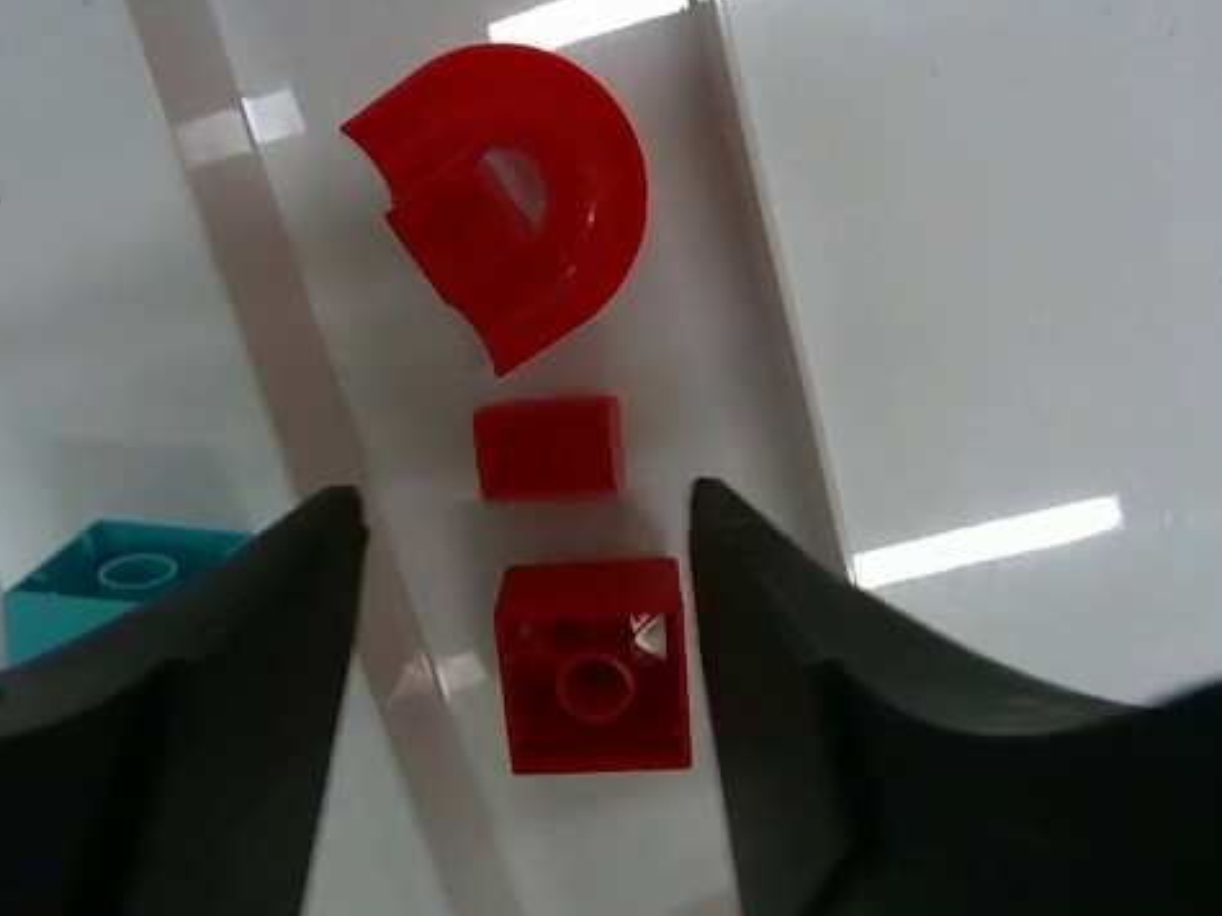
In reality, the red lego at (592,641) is 31 mm wide.
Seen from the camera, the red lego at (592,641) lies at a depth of 172 mm.
